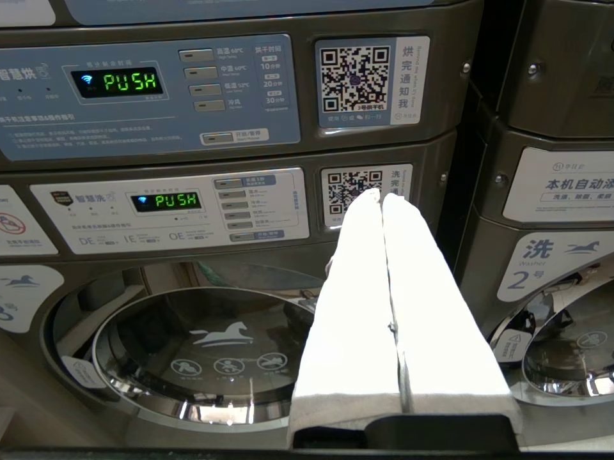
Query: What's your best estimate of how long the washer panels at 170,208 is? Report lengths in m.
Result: Roughly 0.288 meters at its longest.
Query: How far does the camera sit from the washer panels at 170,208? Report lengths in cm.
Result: The depth is 46.6 centimeters.
